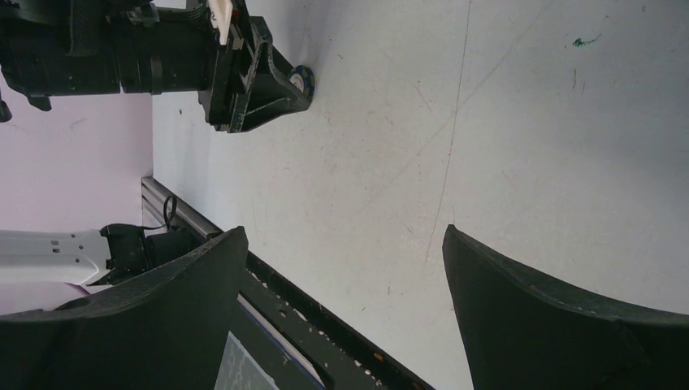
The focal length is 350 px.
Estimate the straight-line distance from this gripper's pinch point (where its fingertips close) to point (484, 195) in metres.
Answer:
0.121

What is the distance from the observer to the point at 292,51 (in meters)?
0.360

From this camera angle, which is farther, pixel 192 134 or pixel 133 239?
pixel 192 134

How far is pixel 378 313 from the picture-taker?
307 millimetres

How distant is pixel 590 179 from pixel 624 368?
158 mm

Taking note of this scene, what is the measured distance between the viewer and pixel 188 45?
242 mm

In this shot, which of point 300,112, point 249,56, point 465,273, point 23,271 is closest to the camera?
point 465,273

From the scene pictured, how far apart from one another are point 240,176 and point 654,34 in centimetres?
41.8

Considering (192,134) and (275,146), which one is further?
(192,134)

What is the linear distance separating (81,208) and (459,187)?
81.5 centimetres

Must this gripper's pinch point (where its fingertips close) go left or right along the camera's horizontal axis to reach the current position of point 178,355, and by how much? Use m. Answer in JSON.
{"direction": "left", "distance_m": 0.042}

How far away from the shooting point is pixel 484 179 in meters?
0.227

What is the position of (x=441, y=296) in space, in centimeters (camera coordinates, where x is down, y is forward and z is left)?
(7.5, 25.8, -7.0)

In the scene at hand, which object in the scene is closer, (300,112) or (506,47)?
(506,47)

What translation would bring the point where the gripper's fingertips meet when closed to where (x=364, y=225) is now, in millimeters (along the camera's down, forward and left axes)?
(10, 159, -16)

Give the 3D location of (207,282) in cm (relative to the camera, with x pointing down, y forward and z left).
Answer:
(2.7, 10.7, 4.3)

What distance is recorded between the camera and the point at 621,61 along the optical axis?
170 millimetres

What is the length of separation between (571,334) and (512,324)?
0.024 meters

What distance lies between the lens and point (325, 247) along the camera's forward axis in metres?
0.350

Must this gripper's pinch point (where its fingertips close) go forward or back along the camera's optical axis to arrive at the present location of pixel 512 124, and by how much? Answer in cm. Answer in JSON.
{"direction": "forward", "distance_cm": 6.1}

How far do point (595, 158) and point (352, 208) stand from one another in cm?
18.8

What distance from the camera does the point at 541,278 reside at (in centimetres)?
9.2

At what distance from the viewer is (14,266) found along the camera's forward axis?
1.240ft

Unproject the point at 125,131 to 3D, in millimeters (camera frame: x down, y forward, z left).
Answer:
(-139, 756, 483)

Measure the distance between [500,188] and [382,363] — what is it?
7.52 inches

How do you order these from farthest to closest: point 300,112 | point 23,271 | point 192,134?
point 192,134
point 23,271
point 300,112

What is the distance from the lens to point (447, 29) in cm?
23.5
